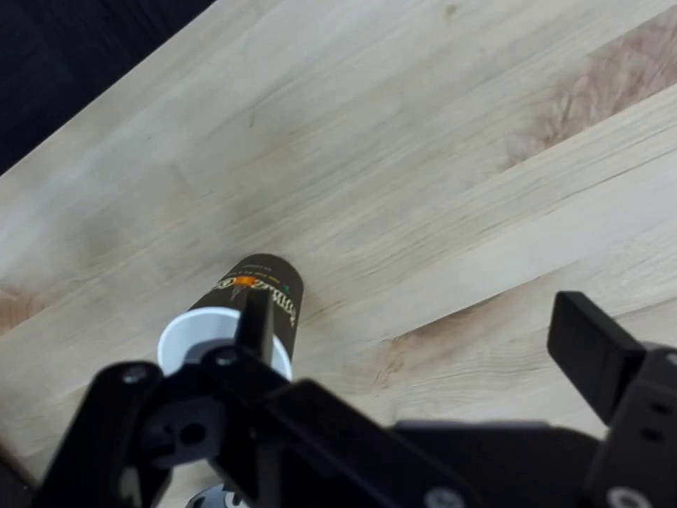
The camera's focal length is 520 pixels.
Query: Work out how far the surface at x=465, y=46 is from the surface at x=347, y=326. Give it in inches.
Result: 8.9 inches
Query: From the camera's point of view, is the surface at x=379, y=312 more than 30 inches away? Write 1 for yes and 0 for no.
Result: 0
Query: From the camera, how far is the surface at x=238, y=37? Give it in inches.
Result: 13.5 inches
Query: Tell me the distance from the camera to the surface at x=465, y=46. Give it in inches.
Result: 12.9 inches
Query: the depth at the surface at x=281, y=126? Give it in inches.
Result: 14.4 inches
